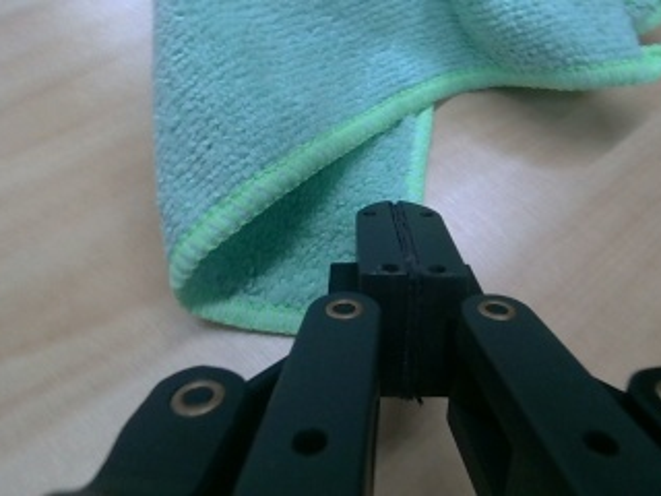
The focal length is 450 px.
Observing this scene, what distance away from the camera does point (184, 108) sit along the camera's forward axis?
9.1 centimetres

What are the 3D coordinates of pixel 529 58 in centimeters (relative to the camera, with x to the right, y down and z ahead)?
(5.8, -5.5, 12.6)

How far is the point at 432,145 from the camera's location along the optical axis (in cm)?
13.0

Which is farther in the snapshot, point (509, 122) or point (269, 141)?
point (509, 122)

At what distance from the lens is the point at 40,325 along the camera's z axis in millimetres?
110

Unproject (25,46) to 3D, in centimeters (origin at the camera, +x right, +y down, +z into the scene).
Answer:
(-9.5, -6.3, 14.7)

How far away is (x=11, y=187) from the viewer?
12.5cm

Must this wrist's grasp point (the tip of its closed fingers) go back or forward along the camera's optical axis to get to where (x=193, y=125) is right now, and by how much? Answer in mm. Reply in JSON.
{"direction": "back", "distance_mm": 19}

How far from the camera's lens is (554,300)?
11.0cm

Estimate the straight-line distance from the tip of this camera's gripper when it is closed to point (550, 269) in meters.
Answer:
0.039

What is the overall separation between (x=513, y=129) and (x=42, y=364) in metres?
0.139

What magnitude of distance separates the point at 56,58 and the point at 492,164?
13.7cm

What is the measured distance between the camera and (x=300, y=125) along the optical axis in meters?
0.113

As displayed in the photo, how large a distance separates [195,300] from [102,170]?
0.172ft

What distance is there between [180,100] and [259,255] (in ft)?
0.116

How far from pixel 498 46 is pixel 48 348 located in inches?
5.62

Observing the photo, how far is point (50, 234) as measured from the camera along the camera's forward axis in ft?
0.391

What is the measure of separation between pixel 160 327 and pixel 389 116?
0.274 ft

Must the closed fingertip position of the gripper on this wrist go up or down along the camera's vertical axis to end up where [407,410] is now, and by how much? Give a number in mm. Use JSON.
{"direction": "down", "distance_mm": 34}

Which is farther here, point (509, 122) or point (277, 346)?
point (509, 122)

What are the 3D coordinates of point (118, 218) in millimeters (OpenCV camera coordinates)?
(-55, -8, 121)

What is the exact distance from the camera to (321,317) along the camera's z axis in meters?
0.072

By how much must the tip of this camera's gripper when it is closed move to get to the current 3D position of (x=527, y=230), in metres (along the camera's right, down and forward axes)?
(0.035, -0.007, 0.008)

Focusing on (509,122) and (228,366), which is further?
(509,122)

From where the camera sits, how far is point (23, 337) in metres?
0.108
